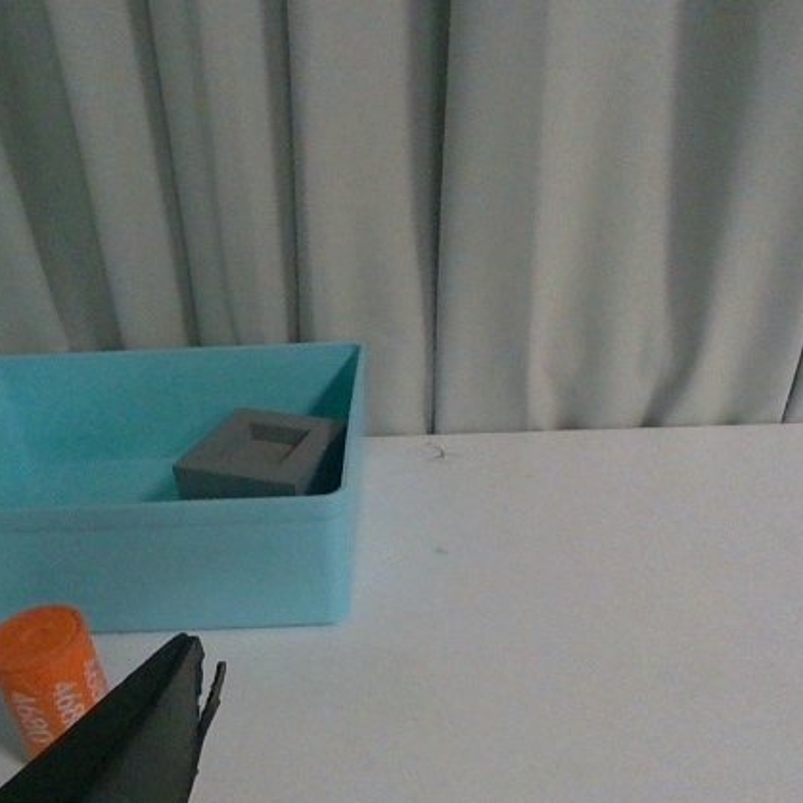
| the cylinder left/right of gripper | left |
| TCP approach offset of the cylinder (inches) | 7.1 |
